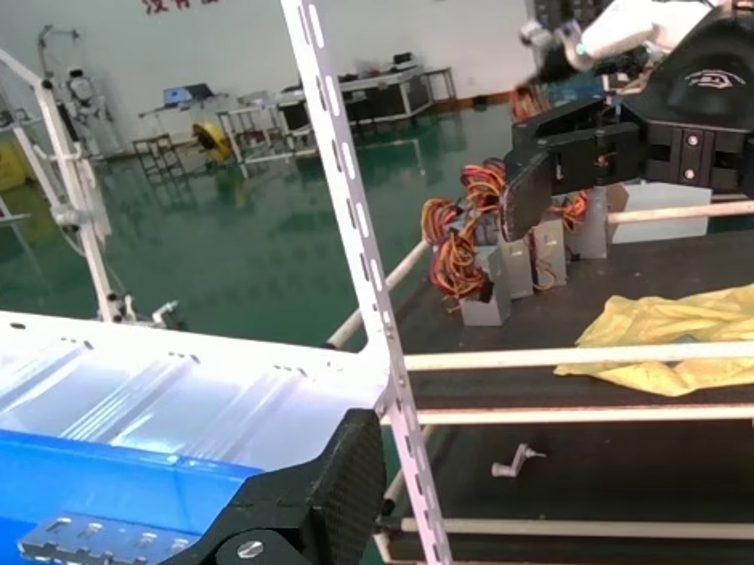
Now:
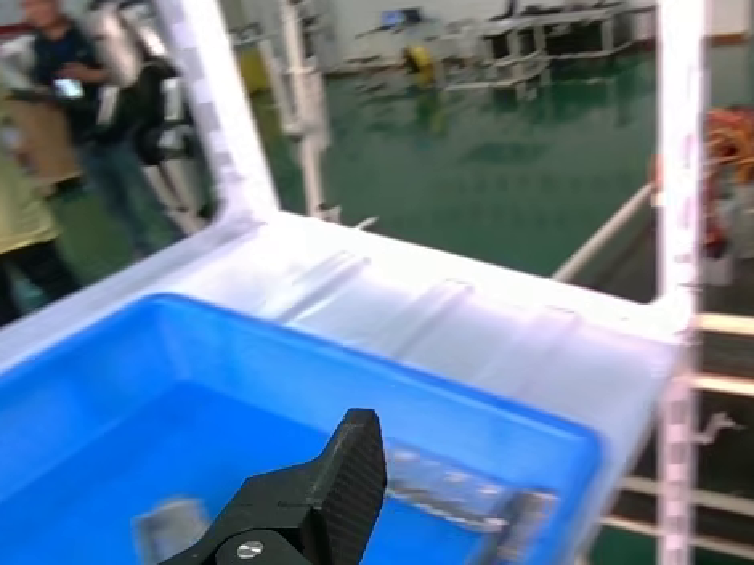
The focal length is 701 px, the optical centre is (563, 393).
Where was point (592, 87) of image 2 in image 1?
[398, 148]
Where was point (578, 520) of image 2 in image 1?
hidden
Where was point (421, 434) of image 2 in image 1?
[103, 503]
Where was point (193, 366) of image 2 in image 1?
out of view
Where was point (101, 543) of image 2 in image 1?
out of view
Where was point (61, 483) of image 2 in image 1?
out of view
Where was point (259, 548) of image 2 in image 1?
on the gripper
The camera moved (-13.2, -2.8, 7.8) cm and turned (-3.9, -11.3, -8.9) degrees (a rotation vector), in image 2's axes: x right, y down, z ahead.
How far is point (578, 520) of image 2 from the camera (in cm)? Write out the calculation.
In image 1: hidden, so can't triangulate
Depth ≈ 36.8 cm
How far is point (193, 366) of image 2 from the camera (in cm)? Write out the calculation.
In image 1: out of view, so can't triangulate
Depth ≈ 53.2 cm
